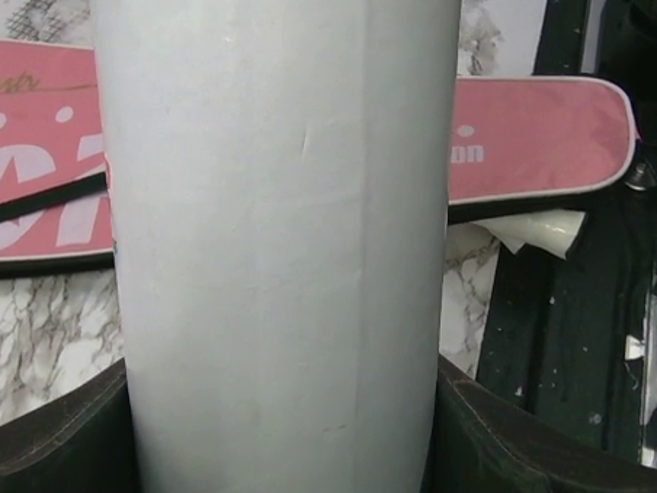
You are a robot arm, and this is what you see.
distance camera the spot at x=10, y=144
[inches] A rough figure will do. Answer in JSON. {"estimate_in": 18}
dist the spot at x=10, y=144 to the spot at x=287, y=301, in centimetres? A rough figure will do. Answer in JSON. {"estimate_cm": 47}
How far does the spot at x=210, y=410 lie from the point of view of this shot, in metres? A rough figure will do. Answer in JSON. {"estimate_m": 0.09}
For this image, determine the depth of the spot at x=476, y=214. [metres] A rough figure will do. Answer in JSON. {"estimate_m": 0.35}
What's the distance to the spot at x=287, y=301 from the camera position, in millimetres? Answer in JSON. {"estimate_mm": 83}
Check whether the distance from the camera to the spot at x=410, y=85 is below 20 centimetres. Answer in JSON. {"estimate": true}
